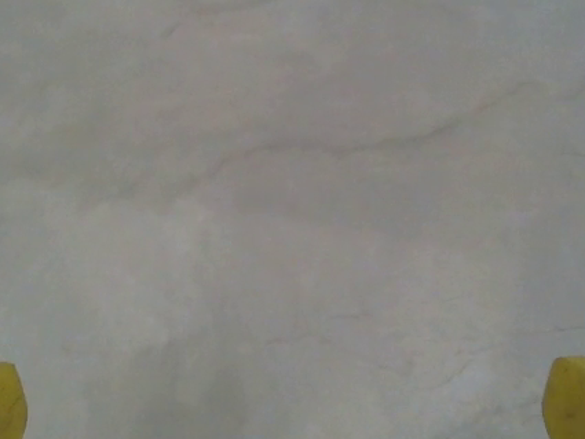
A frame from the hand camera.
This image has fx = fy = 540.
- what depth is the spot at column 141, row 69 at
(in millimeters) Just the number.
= 334
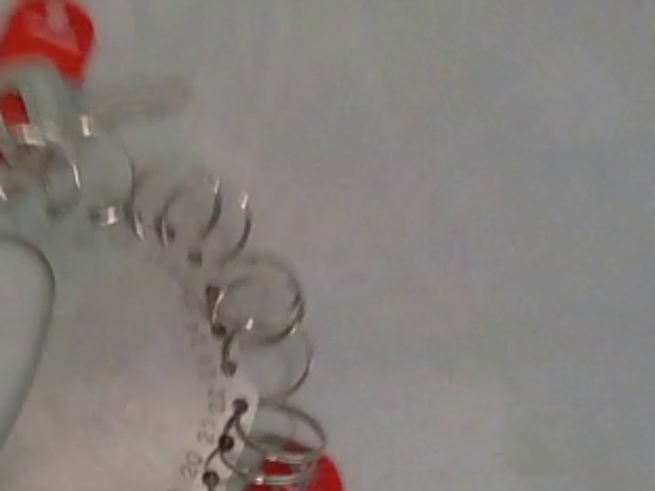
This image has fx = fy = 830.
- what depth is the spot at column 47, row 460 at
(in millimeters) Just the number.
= 179
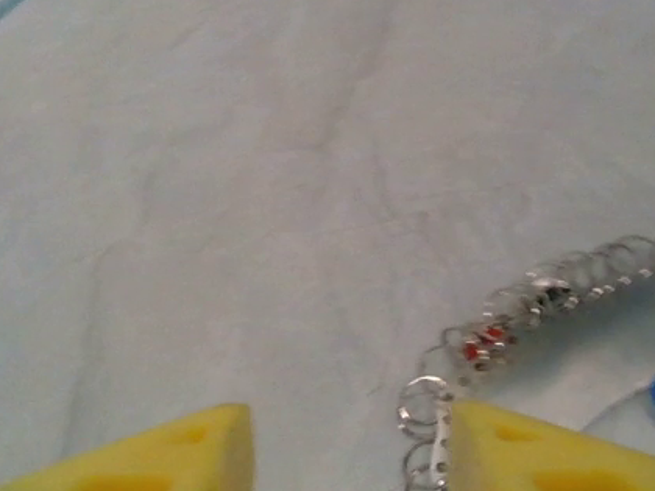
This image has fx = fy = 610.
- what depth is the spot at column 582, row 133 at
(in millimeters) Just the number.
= 333
